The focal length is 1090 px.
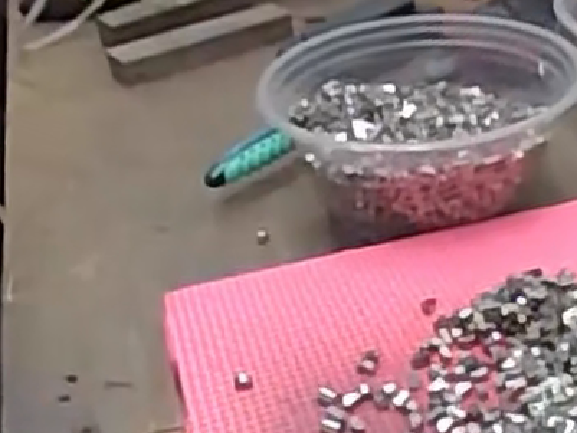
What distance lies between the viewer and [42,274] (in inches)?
18.75

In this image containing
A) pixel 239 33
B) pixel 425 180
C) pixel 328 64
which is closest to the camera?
pixel 425 180

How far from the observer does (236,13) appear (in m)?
0.693

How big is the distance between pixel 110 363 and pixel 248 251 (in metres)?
0.092

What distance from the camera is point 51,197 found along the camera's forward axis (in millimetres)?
565

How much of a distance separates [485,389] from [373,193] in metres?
0.114

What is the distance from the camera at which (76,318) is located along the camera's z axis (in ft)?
1.464

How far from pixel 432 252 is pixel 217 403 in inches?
4.51

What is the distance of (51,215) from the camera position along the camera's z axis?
0.545 m

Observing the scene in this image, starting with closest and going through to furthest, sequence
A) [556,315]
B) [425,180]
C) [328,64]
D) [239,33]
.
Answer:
[556,315]
[425,180]
[328,64]
[239,33]

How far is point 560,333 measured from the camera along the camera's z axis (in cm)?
35.7

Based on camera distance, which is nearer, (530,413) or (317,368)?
(530,413)

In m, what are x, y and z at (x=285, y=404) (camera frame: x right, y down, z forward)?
(-0.001, 0.061, 0.352)

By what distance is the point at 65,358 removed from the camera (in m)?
0.422

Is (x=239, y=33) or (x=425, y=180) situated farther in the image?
(x=239, y=33)

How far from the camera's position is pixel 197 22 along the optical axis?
69.8 centimetres

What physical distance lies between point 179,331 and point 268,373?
0.050 metres

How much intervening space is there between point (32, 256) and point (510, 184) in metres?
0.209

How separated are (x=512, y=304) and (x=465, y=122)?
0.368 ft

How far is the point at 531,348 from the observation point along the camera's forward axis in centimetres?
35.6

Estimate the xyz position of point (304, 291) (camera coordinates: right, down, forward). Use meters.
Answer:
(0.006, 0.028, 0.412)

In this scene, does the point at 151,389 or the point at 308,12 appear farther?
the point at 308,12

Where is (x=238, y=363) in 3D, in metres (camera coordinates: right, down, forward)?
(-0.017, 0.050, 0.376)
